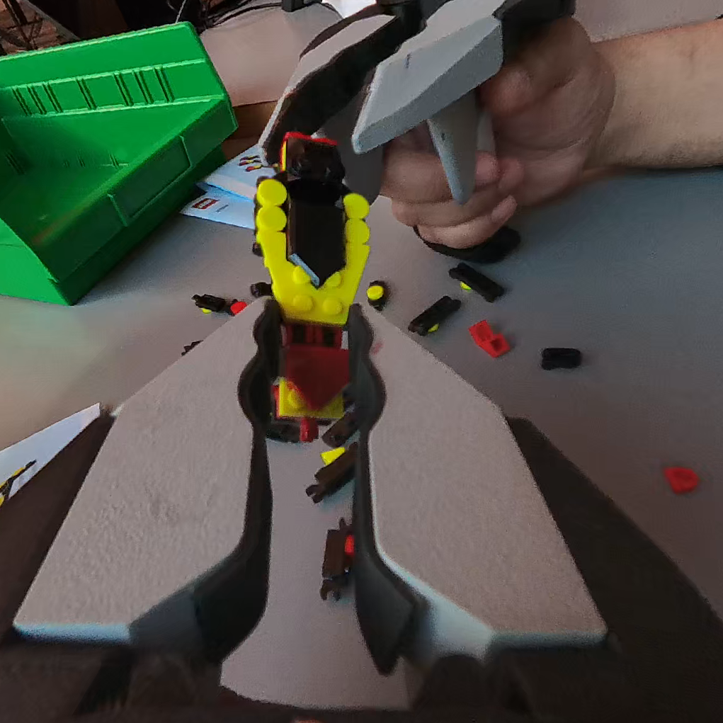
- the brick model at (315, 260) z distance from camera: 14.5 centimeters
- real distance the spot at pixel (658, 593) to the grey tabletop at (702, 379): 17.3 centimeters
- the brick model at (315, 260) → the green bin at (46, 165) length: 54.1 centimeters
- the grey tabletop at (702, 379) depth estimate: 21.9 centimeters
